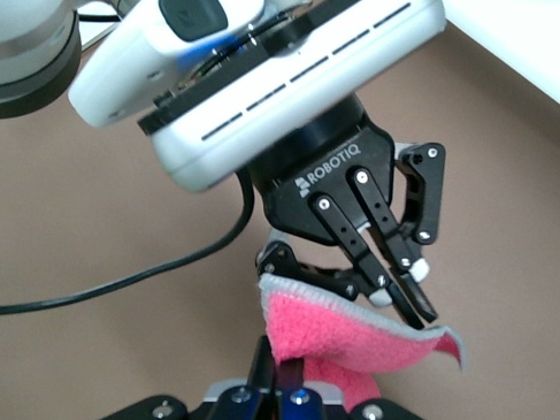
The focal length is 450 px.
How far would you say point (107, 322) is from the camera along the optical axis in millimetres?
586

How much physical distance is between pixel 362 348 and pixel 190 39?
13.7 centimetres

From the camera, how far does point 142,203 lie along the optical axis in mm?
643

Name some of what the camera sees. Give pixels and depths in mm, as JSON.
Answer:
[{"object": "pink towel", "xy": [345, 342], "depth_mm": 163}]

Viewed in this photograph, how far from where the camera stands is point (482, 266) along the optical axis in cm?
51.6

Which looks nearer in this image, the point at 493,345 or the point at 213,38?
the point at 213,38

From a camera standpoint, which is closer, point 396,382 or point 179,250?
point 396,382

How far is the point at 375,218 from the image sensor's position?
23.0 cm

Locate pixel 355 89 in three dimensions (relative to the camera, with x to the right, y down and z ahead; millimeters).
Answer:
(32, -50, 183)

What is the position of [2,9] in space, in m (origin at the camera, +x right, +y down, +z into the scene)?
(-0.115, -0.083, 0.190)

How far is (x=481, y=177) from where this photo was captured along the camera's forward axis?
556 mm

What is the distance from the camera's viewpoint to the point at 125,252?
619mm

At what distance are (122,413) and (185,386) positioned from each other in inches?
17.98

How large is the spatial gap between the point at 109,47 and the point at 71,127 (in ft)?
1.961

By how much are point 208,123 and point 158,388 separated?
1.490 feet

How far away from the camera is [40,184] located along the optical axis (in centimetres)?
69.1

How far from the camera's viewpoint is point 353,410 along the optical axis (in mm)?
112

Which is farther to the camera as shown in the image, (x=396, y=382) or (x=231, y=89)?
(x=396, y=382)
